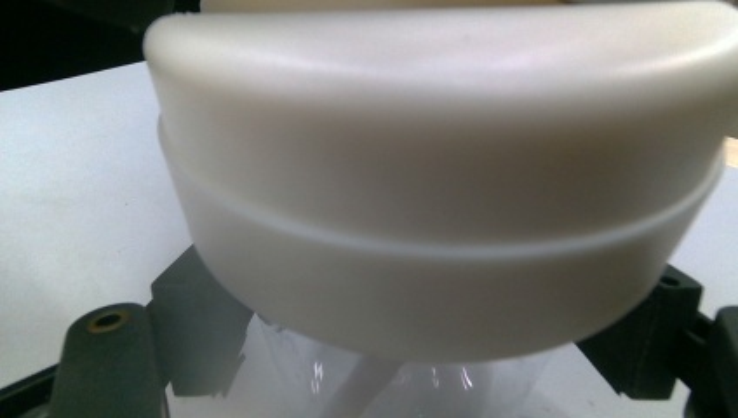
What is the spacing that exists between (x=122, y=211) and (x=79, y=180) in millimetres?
48

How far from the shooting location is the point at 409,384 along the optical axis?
0.134m

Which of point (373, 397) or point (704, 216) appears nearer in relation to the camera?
point (373, 397)

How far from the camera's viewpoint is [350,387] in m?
0.131

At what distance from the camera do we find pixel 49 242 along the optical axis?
17.7cm

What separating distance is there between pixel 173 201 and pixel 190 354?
0.159m

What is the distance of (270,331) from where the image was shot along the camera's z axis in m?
0.148

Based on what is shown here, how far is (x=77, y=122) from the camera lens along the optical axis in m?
0.275

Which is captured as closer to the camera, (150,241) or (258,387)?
(258,387)

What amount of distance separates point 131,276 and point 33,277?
0.041 meters

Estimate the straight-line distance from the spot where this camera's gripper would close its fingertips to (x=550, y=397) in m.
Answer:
0.082

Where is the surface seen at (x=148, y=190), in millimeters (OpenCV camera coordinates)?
(-123, -10, 210)

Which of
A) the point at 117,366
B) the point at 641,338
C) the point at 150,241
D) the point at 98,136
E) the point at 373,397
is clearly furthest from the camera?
the point at 98,136

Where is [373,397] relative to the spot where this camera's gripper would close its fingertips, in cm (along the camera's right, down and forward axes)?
(-0.7, 5.6, 1.3)

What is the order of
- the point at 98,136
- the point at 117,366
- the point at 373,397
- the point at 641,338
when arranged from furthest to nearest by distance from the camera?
the point at 98,136, the point at 373,397, the point at 641,338, the point at 117,366

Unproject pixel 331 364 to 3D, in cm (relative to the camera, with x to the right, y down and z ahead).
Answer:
(-1.3, 5.7, 13.8)

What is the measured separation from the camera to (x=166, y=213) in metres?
0.196

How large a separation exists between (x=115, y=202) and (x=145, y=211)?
2.0 centimetres

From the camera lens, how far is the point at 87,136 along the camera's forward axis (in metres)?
0.258

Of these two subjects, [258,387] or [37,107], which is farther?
[37,107]

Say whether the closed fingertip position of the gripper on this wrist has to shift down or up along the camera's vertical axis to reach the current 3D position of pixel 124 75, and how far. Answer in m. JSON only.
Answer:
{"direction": "up", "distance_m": 0.133}

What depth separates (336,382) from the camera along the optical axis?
0.438 ft

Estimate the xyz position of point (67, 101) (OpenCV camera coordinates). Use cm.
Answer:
(-24.5, -8.7, 30.5)

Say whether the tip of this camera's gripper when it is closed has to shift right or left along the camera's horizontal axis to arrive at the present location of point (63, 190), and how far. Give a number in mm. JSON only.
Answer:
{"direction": "left", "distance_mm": 178}

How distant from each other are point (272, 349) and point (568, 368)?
11.0 centimetres

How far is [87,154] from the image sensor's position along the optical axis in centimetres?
24.0

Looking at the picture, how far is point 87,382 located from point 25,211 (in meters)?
0.205
